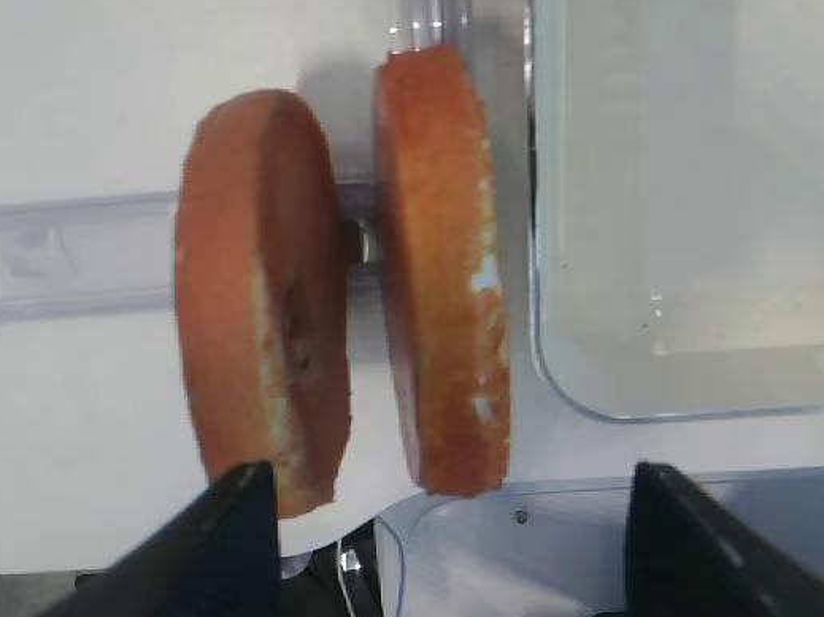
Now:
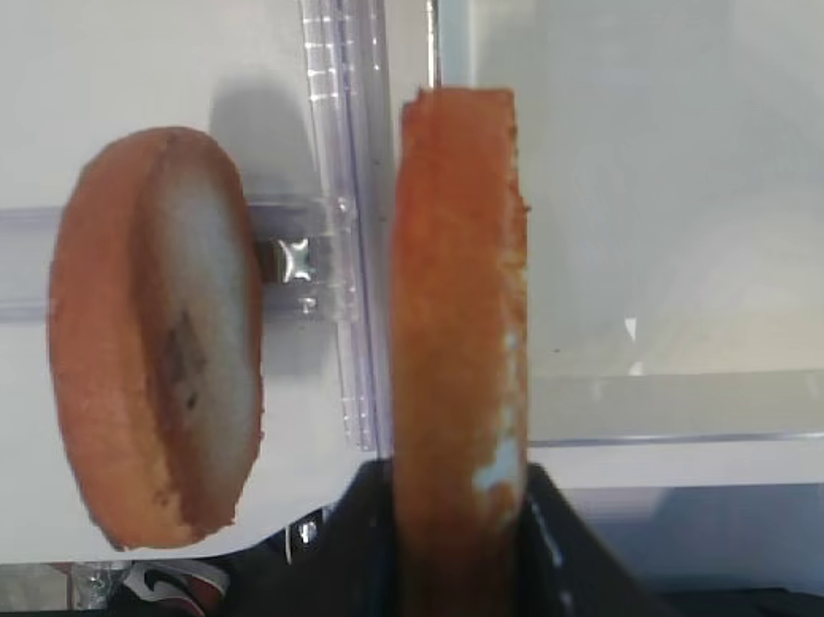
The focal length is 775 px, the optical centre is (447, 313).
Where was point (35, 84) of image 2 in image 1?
[123, 68]
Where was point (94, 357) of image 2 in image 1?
[221, 306]
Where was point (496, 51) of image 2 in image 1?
[583, 18]
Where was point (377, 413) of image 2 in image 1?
hidden
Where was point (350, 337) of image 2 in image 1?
hidden
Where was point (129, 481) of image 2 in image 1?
[253, 437]
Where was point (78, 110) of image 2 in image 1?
[165, 93]
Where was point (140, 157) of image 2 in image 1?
[253, 113]
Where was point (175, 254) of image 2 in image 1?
[288, 211]
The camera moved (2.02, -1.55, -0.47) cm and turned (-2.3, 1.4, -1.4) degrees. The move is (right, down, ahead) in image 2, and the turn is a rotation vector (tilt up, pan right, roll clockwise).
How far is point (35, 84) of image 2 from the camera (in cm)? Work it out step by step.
Same point in image 1: (123, 68)
Lens distortion: small
Corrected for the turn = (123, 68) rotated by (2.3, -1.4, 1.4) degrees = (102, 22)
Parallax in x = 102 − 35 = 67 px
Pixels from centre = 102 − 447 = -345 px
Depth = (focal length × move right − pixels from centre × move ahead) ÷ parallax = (775 × 2.02 − (-345) × (-0.47)) ÷ 67 = (1565.5 − 162.15) ÷ 67 = 1403.35 ÷ 67 = 20.9 cm
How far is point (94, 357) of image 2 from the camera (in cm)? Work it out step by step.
Same point in image 1: (221, 306)
Lens distortion: small
Corrected for the turn = (221, 306) rotated by (2.3, -1.4, 1.4) degrees = (201, 269)
Parallax in x = 201 − 94 = 107 px
Pixels from centre = 201 − 447 = -246 px
Depth = (focal length × move right − pixels from centre × move ahead) ÷ parallax = (775 × 2.02 − (-246) × (-0.47)) ÷ 107 = (1565.5 − 115.62) ÷ 107 = 1449.88 ÷ 107 = 13.6 cm
